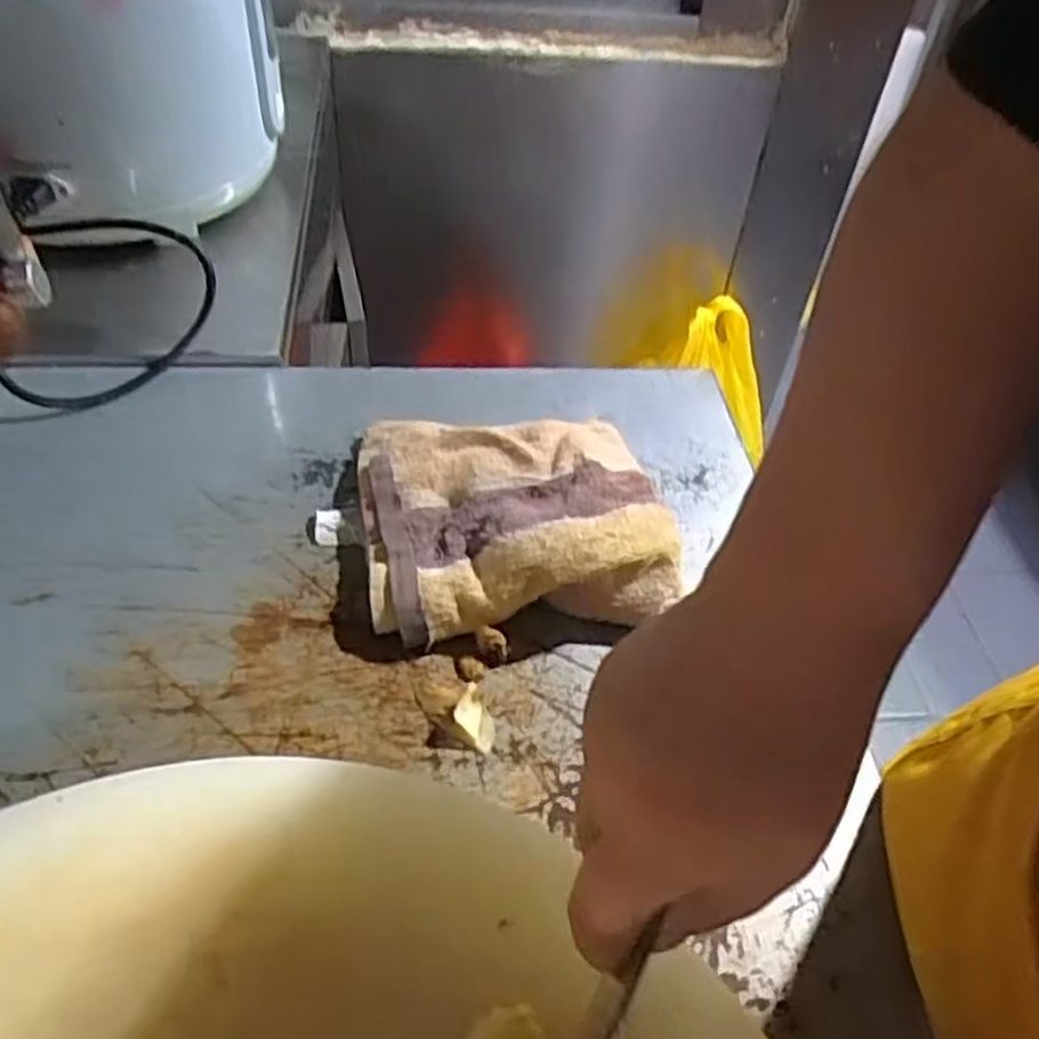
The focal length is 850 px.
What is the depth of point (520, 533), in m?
0.47
